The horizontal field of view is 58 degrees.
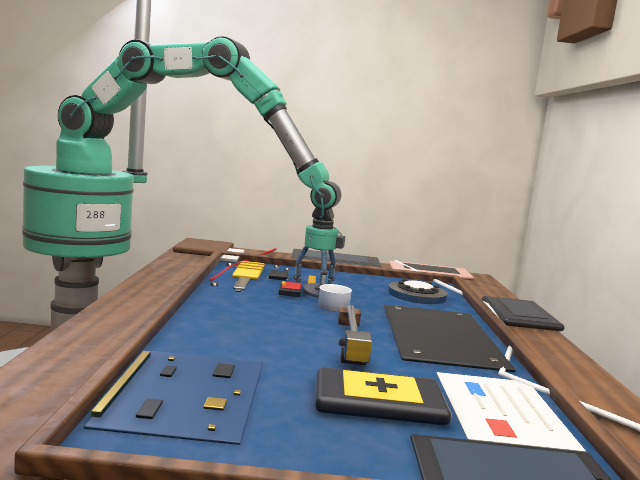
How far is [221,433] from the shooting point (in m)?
0.891

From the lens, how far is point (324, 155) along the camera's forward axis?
3110mm

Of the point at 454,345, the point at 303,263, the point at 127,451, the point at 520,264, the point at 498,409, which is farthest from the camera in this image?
the point at 520,264

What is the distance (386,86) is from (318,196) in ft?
5.133

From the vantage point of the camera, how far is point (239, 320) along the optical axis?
1443mm

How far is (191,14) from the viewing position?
299.2cm

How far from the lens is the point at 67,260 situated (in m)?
1.914

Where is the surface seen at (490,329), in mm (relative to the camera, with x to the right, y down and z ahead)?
(474, 249, 1595)

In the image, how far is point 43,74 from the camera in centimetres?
305.3

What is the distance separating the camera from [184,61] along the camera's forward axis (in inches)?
67.75

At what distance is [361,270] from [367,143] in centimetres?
118.3

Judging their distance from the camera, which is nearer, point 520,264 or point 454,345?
point 454,345

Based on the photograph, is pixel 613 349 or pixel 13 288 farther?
pixel 13 288

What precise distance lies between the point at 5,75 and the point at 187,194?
44.83 inches

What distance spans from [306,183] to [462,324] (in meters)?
0.600

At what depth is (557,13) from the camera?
2683 millimetres

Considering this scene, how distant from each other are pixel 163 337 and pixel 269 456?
20.25 inches

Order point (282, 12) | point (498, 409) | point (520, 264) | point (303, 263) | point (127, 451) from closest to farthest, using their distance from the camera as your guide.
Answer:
1. point (127, 451)
2. point (498, 409)
3. point (303, 263)
4. point (282, 12)
5. point (520, 264)

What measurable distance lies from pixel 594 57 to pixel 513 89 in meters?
0.711

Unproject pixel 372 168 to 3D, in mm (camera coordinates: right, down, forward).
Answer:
(285, -389, 3120)

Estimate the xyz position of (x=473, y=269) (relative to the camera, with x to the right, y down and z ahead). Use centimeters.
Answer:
(85.9, 16.5, 321.0)

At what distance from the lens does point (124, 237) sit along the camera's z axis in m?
1.935

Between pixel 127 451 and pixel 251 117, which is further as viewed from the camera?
pixel 251 117
